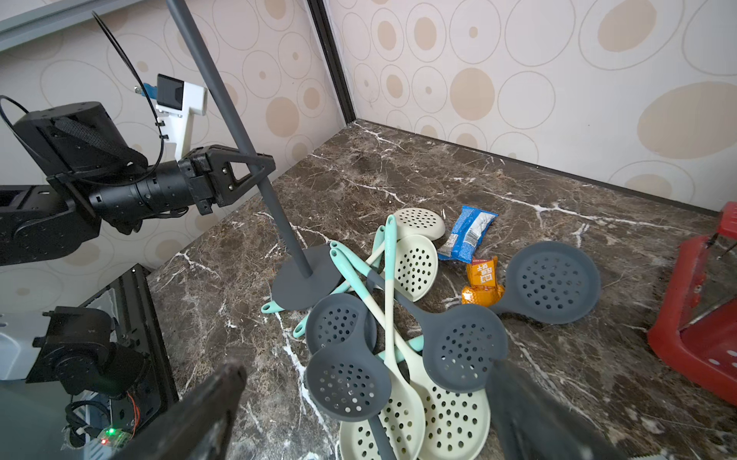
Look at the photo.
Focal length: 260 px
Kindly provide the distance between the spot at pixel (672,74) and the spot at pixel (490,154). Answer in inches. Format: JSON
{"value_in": 10.6}
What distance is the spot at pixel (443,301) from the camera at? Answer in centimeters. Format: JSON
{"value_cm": 38.9}
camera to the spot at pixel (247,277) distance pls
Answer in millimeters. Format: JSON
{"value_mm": 523}
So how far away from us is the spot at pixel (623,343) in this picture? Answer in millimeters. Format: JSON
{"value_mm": 303}
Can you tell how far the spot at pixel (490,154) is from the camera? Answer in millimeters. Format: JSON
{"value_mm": 575}
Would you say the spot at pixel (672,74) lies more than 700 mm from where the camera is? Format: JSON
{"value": false}
